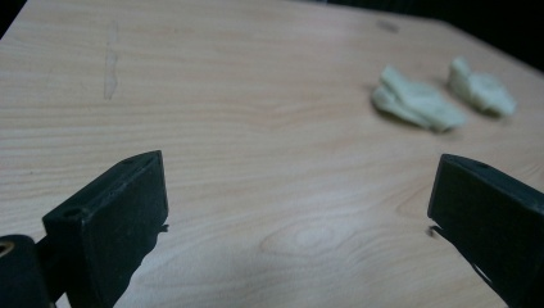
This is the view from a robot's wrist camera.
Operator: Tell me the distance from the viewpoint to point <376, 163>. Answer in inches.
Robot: 8.4 in.
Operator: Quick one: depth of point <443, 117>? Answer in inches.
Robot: 10.6 in.
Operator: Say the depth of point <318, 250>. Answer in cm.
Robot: 14.6 cm.
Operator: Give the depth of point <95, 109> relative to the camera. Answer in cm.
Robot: 18.7 cm.
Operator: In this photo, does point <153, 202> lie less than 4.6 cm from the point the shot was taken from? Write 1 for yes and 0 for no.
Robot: 0
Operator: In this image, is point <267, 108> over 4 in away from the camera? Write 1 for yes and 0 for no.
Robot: 1
